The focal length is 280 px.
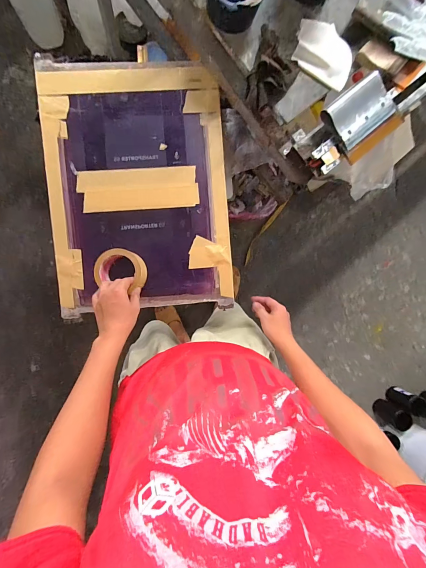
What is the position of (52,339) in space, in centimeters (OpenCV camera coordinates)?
(-76.5, 26.4, 134.5)

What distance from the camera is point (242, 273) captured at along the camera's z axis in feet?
4.584

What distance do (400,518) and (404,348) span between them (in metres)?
1.566

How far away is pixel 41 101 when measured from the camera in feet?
1.963

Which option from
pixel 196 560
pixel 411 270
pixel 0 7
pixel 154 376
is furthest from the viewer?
pixel 411 270

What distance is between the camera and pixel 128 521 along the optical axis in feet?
0.685

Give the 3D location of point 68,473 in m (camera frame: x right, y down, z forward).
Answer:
(-0.183, 0.240, 0.356)

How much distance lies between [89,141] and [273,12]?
0.449m

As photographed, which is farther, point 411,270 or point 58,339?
point 411,270

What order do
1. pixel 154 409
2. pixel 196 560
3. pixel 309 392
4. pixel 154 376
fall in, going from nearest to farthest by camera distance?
pixel 196 560 → pixel 154 409 → pixel 154 376 → pixel 309 392

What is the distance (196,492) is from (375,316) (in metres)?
1.526

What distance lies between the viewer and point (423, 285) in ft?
4.933

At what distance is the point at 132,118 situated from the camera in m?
0.618

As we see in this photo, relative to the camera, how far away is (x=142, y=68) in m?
0.613

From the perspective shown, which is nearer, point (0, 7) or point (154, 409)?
point (154, 409)

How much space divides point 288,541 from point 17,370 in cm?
145.1

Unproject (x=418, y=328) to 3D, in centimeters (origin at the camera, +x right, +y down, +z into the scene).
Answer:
(109.7, 23.7, 150.5)

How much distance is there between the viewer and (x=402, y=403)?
4.673ft

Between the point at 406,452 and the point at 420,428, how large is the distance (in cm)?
26.9

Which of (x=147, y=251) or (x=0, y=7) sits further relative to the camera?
(x=0, y=7)

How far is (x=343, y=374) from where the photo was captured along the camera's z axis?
1465 mm

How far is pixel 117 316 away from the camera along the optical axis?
1.657ft

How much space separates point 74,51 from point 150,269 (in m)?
1.151
